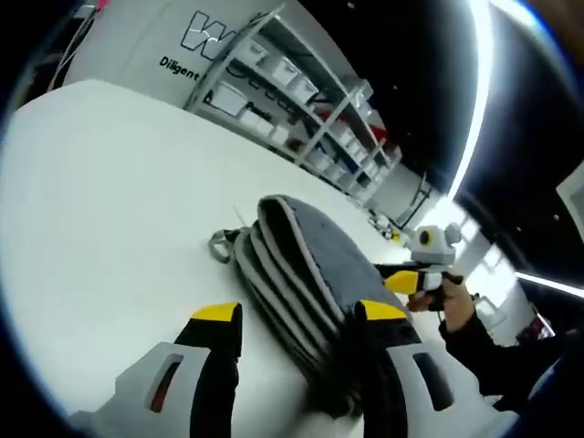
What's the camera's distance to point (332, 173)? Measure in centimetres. 346
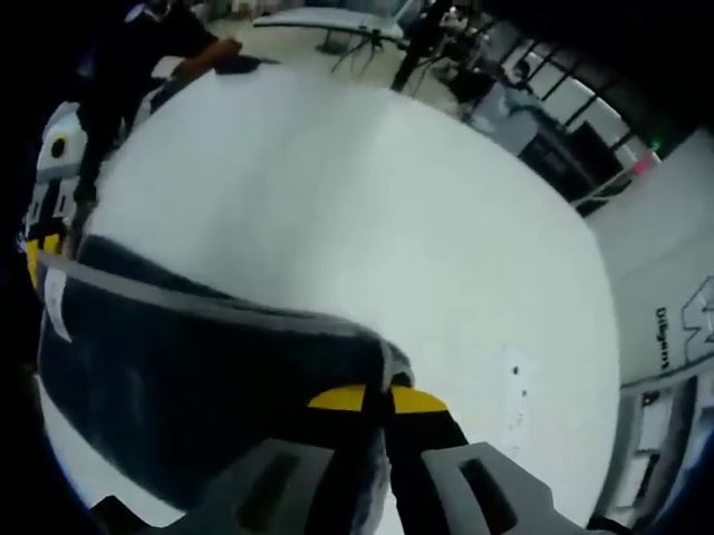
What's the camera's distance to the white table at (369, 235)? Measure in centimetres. 21
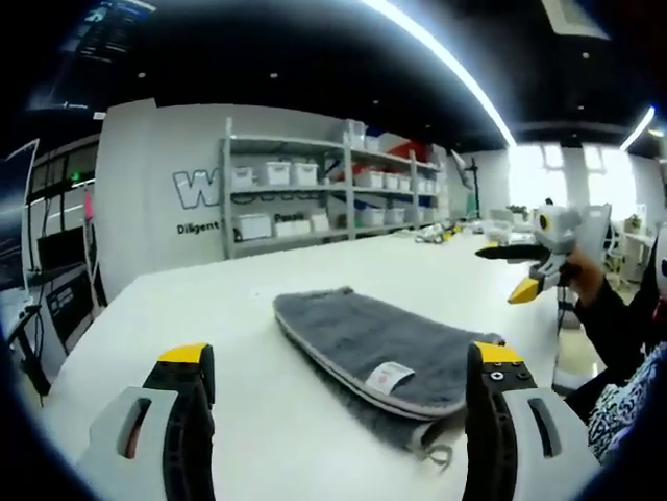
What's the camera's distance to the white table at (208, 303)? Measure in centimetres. 47
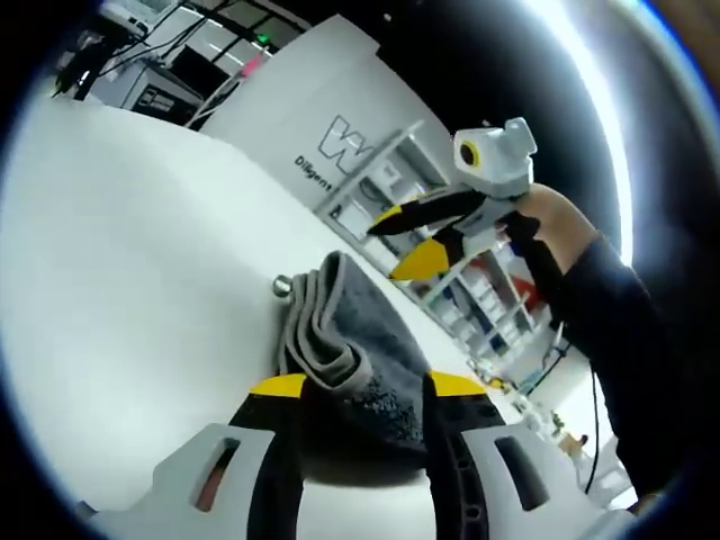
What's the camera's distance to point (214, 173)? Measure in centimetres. 36
